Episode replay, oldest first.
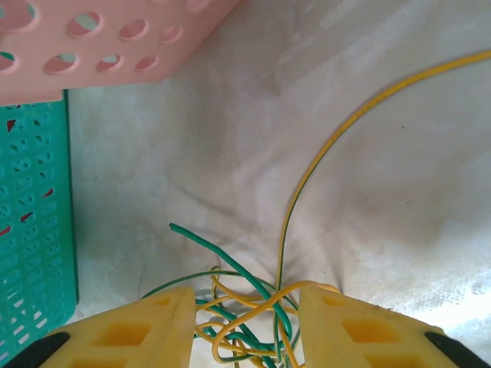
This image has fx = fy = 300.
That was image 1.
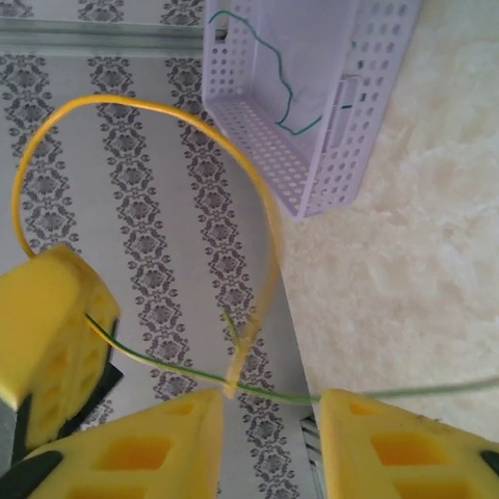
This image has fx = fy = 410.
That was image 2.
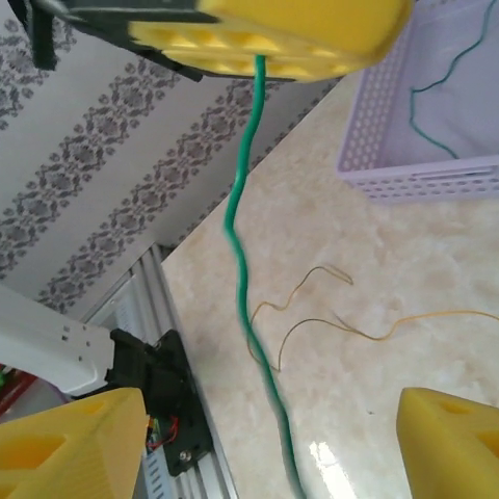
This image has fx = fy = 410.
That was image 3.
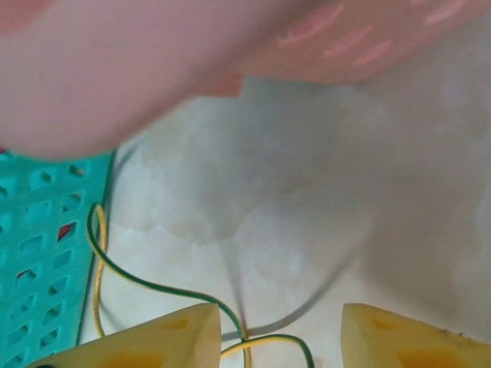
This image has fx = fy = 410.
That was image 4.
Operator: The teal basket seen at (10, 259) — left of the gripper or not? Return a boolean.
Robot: True
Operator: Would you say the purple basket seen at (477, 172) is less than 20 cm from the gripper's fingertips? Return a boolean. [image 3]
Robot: False
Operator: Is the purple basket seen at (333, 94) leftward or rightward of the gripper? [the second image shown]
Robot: Hmm, right.
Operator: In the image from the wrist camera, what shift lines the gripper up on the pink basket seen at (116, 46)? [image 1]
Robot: Roughly 3.7 cm left and 7.1 cm up.
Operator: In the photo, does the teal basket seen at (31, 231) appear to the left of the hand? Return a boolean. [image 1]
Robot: True
